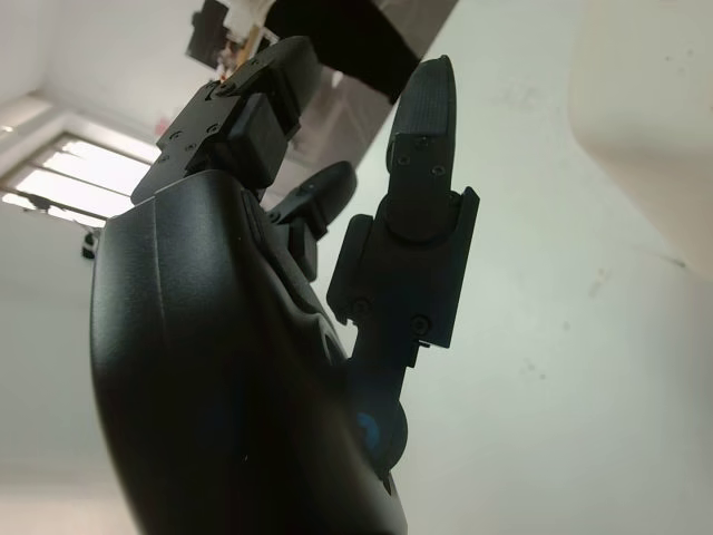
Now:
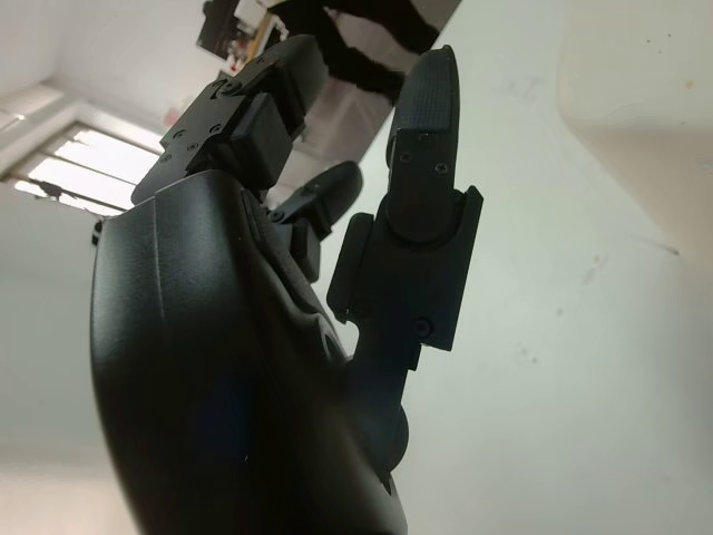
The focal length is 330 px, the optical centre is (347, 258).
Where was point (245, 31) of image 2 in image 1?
[235, 41]
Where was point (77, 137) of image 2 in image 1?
[66, 148]
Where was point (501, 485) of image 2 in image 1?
[511, 506]
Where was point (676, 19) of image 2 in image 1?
[695, 37]
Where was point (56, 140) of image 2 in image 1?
[44, 152]
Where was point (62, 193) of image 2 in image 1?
[51, 205]
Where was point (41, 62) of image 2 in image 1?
[29, 74]
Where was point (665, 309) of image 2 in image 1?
[674, 322]
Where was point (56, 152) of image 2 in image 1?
[44, 163]
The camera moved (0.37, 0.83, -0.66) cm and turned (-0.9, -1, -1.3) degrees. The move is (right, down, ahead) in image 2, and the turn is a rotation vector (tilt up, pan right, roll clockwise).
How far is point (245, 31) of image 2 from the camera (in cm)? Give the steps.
Match in image 1: (235, 41)
Lens distortion: small
Corrected for the turn = (235, 41) rotated by (0.9, 1, 1.3) degrees = (245, 32)
Shift in y = 32 − 31 = 1 px, too small to triangulate
Estimated depth ≈ 263.8 cm
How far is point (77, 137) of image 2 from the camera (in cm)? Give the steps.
Match in image 1: (66, 148)
Lens distortion: small
Corrected for the turn = (66, 148) rotated by (0.9, 1, 1.3) degrees = (77, 138)
Shift in y = 138 − 137 = 1 px, too small to triangulate
Estimated depth ≈ 350.8 cm
